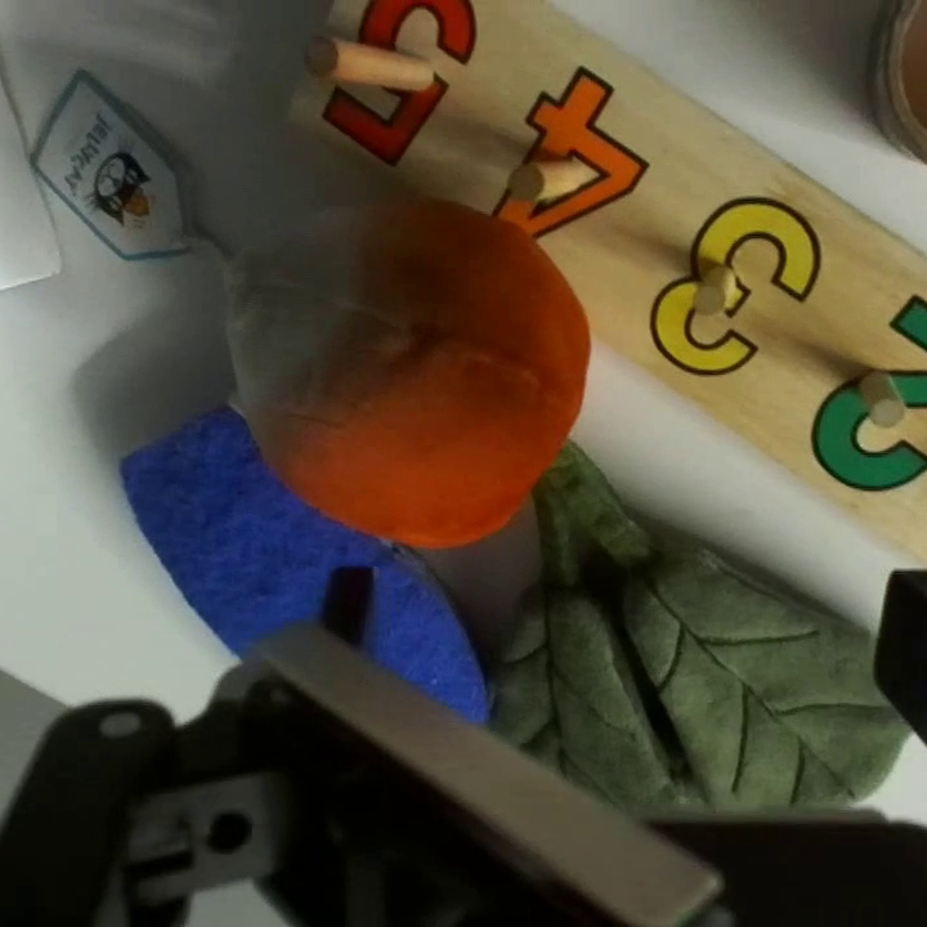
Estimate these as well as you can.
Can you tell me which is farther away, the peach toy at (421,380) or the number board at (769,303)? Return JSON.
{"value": "number board"}
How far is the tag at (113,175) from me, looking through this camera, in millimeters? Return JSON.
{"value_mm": 255}
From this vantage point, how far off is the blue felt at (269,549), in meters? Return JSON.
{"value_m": 0.27}
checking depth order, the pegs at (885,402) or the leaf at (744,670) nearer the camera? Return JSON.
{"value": "pegs"}
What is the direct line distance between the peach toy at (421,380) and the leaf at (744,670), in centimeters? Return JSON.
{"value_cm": 11}
